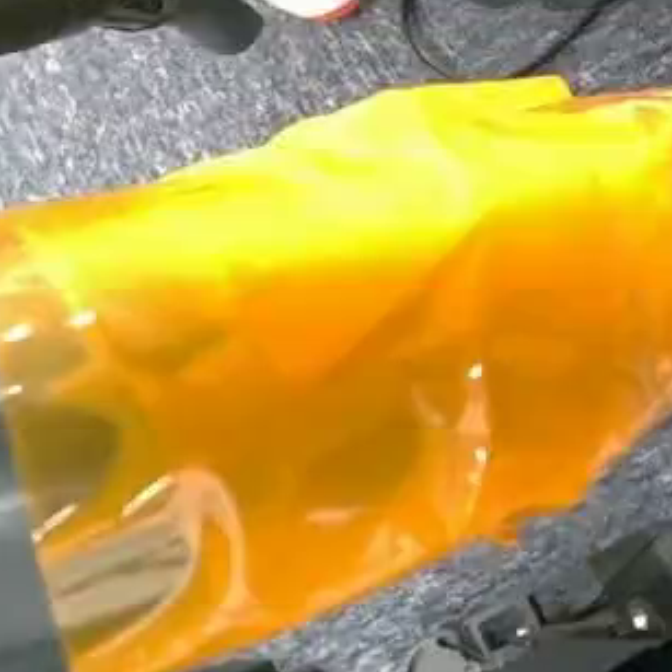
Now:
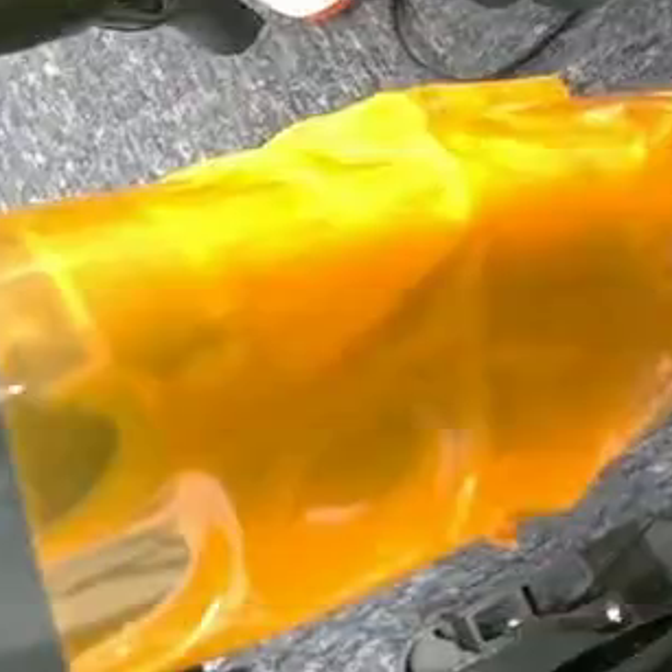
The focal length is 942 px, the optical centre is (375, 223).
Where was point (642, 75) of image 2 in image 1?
[654, 82]
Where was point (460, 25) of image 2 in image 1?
[471, 28]
